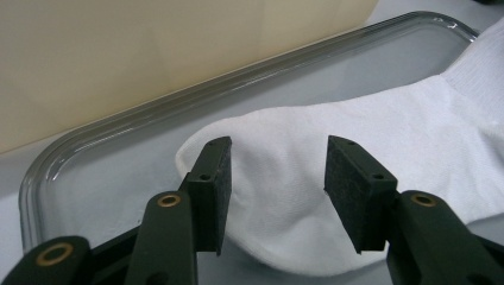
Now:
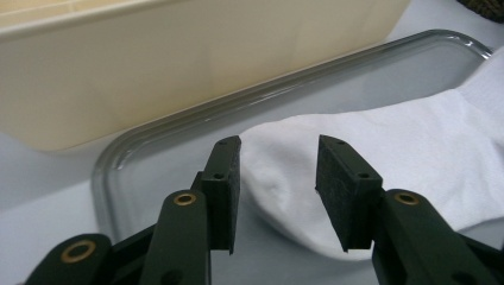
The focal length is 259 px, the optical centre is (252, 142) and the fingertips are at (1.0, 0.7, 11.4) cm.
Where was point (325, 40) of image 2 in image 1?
[296, 24]
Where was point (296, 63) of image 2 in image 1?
[264, 51]
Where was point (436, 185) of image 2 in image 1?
[420, 183]
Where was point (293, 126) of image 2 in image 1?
[256, 121]
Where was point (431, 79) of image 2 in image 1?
[414, 65]
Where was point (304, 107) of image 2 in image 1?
[275, 99]
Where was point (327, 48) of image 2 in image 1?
[299, 32]
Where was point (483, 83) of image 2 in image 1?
[469, 68]
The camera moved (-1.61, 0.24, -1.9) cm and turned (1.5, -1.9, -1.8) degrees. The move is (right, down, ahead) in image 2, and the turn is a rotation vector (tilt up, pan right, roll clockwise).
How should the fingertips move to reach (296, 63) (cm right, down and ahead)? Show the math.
Match in image 1: (264, 51)
Lens distortion: small
Without the rotation = (264, 51) rotated by (-1.5, 1.9, 1.8) degrees = (275, 59)
Disparity in x = 275 - 296 = -21 px
Pixels from centre = 275 - 252 = 23 px
Depth = (focal length * move right - pixels from centre * move ahead) / disparity = (259 * (-1.61) - 23 * (-1.9)) / (-21) = (-416.99 - (-43.7)) / (-21) = -373.29 / (-21) = 17.8 cm
Right of the camera = (x - centre x) * depth / focal length = (296 - 252) * 17.8 / 259 = 3.0 cm
Down from the camera = (y - centre y) * depth / focal length = (63 - 142) * 17.8 / 259 = -5.4 cm
From the fingertips = (right, down, depth) - fingertips = (3.0, -5.4, 17.8) - (1.0, 0.7, 11.4) = (2.0, -6.1, 6.4) cm
Between the fingers? no
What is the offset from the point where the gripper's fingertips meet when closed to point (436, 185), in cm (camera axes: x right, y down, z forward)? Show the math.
Match in image 1: (420, 183)
Lens distortion: small
Without the rotation = (420, 183) rotated by (-1.5, 1.9, 1.8) degrees = (432, 197)
Disparity in y = 197 - 185 = 12 px
Pixels from centre = 197 - 142 = 55 px
Depth = (focal length * move down - pixels from centre * move ahead) / disparity = (259 * 0.24 - 55 * (-1.9)) / 12 = (62.16 - (-104.5)) / 12 = 166.66 / 12 = 13.9 cm
Right of the camera = (x - centre x) * depth / focal length = (436 - 252) * 13.9 / 259 = 9.9 cm
Down from the camera = (y - centre y) * depth / focal length = (185 - 142) * 13.9 / 259 = 2.3 cm
From the fingertips = (right, down, depth) - fingertips = (9.9, 2.3, 13.9) - (1.0, 0.7, 11.4) = (8.9, 1.6, 2.5) cm
Between the fingers? no
